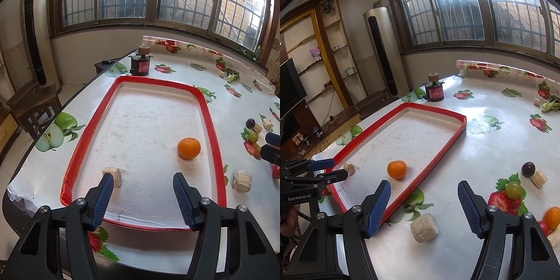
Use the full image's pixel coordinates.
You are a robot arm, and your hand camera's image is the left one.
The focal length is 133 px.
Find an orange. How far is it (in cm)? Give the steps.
Location: (189, 148)
Edge pixels: (189, 137), (189, 160)
Span in the image = 160 − 137 = 23 px
Physical span ≈ 3.4 cm
Depth = focal length × physical span / span in the image = 133 × 3.4 / 23 = 19.7 cm
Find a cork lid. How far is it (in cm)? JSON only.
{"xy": [144, 50], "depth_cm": 30.9}
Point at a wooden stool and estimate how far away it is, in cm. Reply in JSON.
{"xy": [35, 105], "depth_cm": 70.0}
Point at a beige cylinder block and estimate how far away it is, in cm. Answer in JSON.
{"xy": [242, 181], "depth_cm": 15.4}
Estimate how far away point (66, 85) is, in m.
1.722
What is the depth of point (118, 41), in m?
1.143
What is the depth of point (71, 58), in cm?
136.2
